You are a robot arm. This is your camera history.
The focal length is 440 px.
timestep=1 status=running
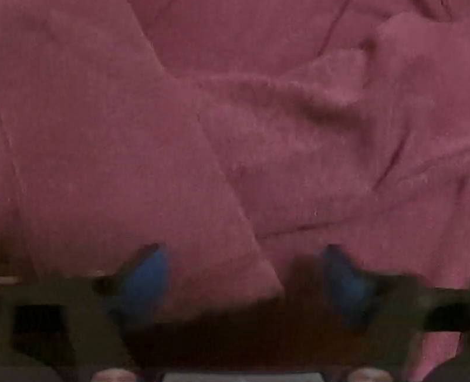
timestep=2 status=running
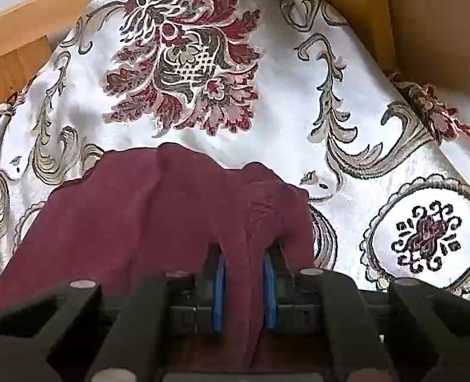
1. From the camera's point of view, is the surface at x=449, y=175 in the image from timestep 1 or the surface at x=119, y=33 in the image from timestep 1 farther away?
surface at x=119, y=33 in the image from timestep 1
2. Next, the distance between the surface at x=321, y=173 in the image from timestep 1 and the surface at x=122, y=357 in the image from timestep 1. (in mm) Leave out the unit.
151
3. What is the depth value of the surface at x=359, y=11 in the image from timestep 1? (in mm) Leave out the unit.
286
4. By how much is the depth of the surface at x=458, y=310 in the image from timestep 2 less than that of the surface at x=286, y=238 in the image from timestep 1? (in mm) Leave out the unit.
111
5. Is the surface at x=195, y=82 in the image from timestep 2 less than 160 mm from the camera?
Nope.
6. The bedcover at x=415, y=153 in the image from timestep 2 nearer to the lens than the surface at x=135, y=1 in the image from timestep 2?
Yep.
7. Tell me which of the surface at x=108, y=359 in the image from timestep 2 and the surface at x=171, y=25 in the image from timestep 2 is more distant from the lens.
surface at x=171, y=25 in the image from timestep 2
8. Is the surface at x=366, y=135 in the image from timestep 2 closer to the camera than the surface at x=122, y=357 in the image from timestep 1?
Nope.
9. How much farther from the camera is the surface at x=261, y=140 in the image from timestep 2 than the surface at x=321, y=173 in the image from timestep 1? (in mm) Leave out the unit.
132
